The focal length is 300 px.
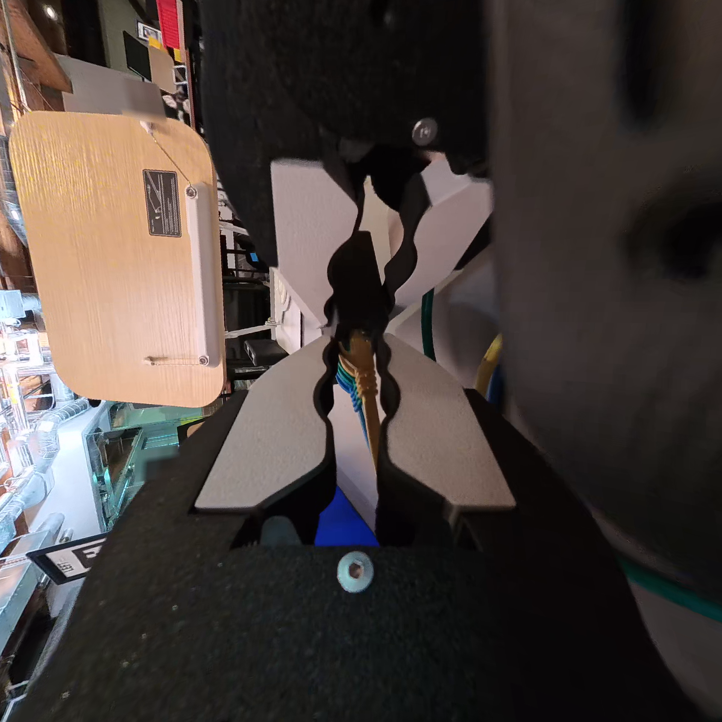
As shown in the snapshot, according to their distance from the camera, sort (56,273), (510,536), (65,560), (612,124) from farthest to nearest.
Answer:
(65,560) > (56,273) > (510,536) > (612,124)

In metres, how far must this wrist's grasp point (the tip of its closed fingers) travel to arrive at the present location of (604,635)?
0.116

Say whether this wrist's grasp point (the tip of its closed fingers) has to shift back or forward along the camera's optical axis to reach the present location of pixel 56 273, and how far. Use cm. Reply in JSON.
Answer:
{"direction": "forward", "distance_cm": 23.7}

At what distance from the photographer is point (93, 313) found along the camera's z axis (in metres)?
0.392

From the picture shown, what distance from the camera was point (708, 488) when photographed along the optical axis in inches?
1.11

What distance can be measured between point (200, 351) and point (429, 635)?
396 mm

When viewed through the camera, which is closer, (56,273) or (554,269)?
(554,269)

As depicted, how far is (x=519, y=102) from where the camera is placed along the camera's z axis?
0.039 metres

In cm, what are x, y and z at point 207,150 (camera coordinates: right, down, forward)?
(-17.0, -23.3, 33.6)

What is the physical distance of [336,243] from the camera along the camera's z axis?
4.02 inches

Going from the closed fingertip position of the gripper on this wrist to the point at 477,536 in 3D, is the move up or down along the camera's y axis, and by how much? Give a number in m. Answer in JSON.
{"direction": "down", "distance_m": 0.044}

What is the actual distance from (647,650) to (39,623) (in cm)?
734.4

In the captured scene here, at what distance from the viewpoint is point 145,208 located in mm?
355

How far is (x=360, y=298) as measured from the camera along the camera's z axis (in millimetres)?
137

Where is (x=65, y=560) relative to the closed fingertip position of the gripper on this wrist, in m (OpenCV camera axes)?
(-0.774, 0.536, 0.654)

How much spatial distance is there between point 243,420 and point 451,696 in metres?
0.067

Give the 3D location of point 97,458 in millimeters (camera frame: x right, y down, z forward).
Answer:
(-4302, 1596, 4954)

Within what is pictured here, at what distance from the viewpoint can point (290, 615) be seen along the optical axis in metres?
0.044

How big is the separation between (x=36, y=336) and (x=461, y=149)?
17.507ft

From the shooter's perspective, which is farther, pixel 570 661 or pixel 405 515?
pixel 405 515

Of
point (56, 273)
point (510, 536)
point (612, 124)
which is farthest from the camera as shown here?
point (56, 273)

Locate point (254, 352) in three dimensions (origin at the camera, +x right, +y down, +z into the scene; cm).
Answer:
(-18.3, -1.4, 51.9)

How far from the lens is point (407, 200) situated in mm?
104

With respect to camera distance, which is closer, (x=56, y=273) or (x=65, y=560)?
(x=56, y=273)

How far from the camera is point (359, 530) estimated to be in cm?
29.4

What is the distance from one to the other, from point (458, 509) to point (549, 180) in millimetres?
58
